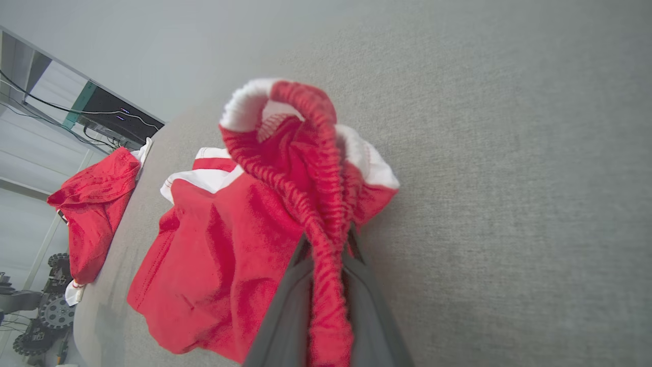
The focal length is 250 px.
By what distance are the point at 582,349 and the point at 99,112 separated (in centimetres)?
216.1

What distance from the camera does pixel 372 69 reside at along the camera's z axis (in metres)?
0.19

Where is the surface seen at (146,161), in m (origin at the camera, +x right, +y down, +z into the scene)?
(-0.353, -0.085, 0.490)

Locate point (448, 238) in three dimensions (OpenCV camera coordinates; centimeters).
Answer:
(5.6, 1.5, 11.5)

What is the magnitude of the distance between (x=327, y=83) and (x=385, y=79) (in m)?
0.06

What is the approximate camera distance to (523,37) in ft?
0.43

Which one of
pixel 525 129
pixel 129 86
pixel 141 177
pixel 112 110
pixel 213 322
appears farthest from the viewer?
pixel 112 110

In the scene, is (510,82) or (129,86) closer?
(510,82)

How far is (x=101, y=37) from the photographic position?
67.5 centimetres

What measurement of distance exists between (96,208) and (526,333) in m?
0.58

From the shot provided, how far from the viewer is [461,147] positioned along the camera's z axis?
127 mm

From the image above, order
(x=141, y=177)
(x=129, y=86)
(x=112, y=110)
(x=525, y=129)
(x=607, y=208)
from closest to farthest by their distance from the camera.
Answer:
(x=607, y=208), (x=525, y=129), (x=141, y=177), (x=129, y=86), (x=112, y=110)

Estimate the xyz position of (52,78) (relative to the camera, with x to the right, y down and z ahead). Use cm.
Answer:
(-200.4, -92.2, 172.6)

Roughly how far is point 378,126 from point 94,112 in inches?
80.01

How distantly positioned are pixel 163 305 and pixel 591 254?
23.6 cm

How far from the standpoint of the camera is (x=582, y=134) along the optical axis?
0.327 feet

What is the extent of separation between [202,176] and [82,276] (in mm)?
352

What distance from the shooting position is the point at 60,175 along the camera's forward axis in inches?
81.32

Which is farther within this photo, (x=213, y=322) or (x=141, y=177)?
(x=141, y=177)

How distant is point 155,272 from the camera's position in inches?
8.93

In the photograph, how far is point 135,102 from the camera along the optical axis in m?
0.93

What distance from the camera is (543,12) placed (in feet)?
0.43

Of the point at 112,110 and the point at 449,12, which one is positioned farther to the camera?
the point at 112,110
